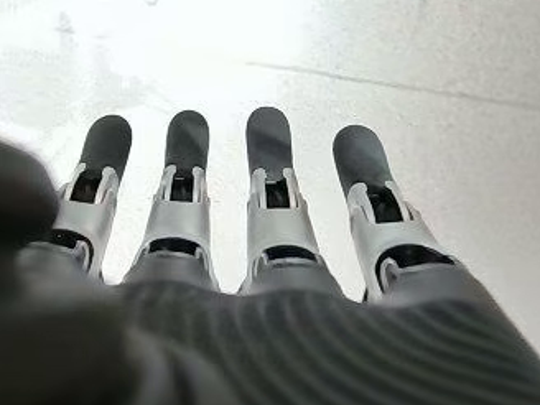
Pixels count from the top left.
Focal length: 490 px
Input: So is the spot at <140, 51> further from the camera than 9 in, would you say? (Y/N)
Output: Y
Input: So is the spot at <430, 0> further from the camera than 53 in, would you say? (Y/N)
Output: N
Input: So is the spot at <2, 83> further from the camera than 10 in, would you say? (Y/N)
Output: Y
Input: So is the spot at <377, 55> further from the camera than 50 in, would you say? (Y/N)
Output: N
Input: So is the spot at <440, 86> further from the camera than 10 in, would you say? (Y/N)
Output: Y
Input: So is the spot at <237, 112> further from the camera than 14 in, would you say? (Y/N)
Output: Y
